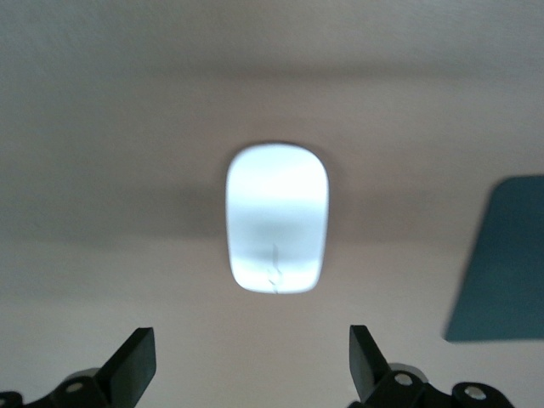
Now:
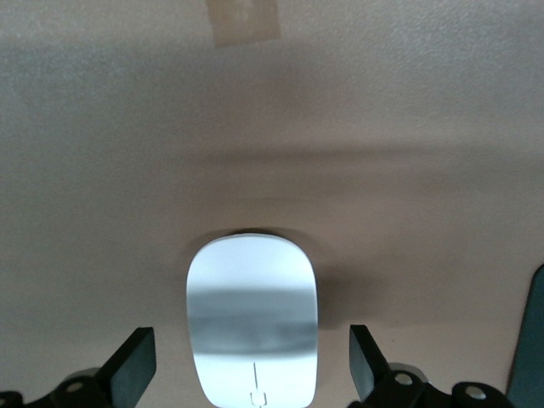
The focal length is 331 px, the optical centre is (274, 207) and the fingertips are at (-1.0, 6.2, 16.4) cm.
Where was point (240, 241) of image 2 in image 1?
[270, 150]
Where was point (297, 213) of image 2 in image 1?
[316, 129]
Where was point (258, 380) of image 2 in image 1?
[278, 265]
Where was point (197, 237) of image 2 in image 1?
[233, 148]
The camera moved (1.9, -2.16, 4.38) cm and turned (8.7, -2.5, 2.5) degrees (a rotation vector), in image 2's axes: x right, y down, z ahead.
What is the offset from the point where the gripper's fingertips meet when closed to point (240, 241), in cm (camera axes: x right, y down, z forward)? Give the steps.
Same point in image 1: (270, 150)
Lens distortion: small
Without the rotation = (270, 150) rotated by (-8.7, 2.5, -2.5) degrees = (283, 201)
Disparity in x = 283 - 240 = 43 px
Pixels from centre = 283 - 274 = 9 px
Depth = (focal length * move right - pixels from centre * move ahead) / disparity = (331 * 1.9 - 9 * 4.38) / 43 = (628.9 - 39.42) / 43 = 589.48 / 43 = 13.7 cm
Right of the camera = (x - centre x) * depth / focal length = (240 - 274) * 13.7 / 331 = -1.4 cm
Down from the camera = (y - centre y) * depth / focal length = (241 - 207) * 13.7 / 331 = 1.4 cm
From the fingertips = (right, down, depth) - fingertips = (-1.4, 1.4, 13.7) - (-1.0, 6.2, 16.4) = (-0.4, -4.8, -2.7) cm
Would the fingertips close on that exact spot? no
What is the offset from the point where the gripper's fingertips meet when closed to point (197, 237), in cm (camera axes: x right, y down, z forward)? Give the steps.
Same point in image 1: (233, 148)
Lens distortion: small
Without the rotation = (233, 148) rotated by (-8.7, 2.5, -2.5) degrees = (247, 200)
Disparity in x = 247 - 197 = 50 px
Pixels from centre = 247 - 274 = -27 px
Depth = (focal length * move right - pixels from centre * move ahead) / disparity = (331 * 1.9 - (-27) * 4.38) / 50 = (628.9 - (-118.26)) / 50 = 747.16 / 50 = 14.9 cm
Right of the camera = (x - centre x) * depth / focal length = (197 - 274) * 14.9 / 331 = -3.5 cm
Down from the camera = (y - centre y) * depth / focal length = (237 - 207) * 14.9 / 331 = 1.4 cm
From the fingertips = (right, down, depth) - fingertips = (-3.5, 1.4, 14.9) - (-1.0, 6.2, 16.4) = (-2.5, -4.8, -1.5) cm
Would the fingertips close on that exact spot? no
